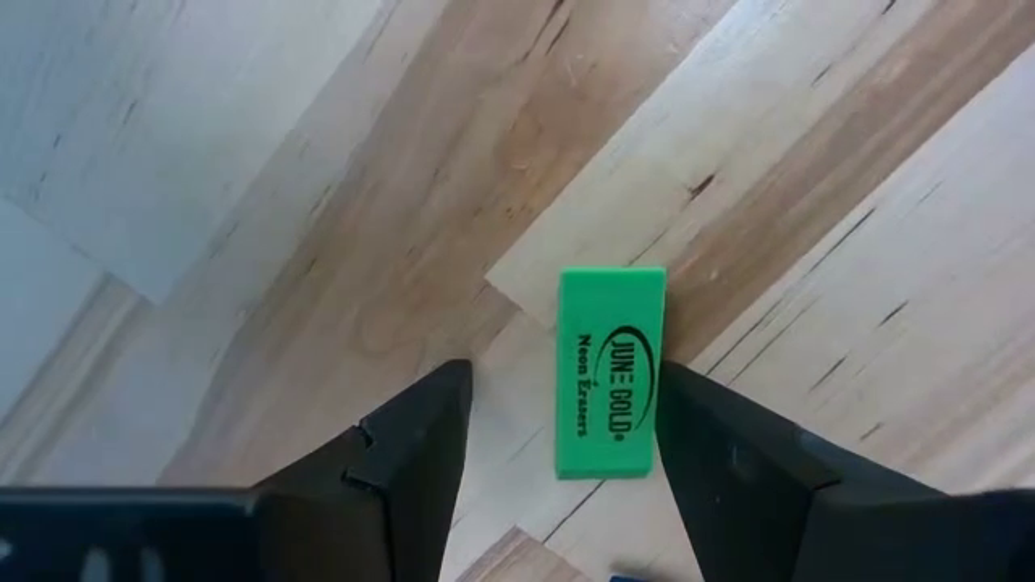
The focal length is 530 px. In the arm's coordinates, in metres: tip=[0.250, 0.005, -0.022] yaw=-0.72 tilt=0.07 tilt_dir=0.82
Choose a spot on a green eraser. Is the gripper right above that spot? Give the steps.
Green eraser: at (612, 298)
Where the gripper would land: (569, 386)
Error right in the picture ≈ 0.006 m
Error up in the picture ≈ 0.022 m
Picture right, in the arm's axes = (cos(yaw), sin(yaw)) = (cos(-0.72), sin(-0.72)) = (0.752, -0.659)
Picture up, in the arm's axes = (-sin(yaw), cos(yaw)) = (0.659, 0.752)
Move = error right × picture right + error up × picture up = 0.006 × (0.752, -0.659) + 0.022 × (0.659, 0.752) = (0.019, 0.013) m
New position = tip + move = (0.250, 0.005) + (0.019, 0.013) = (0.269, 0.018) m
Length of the move = √(0.019² + 0.013²) = 0.023 m
Lined up (within 0.02 m)? 0.023 ≥ 0.02, so no
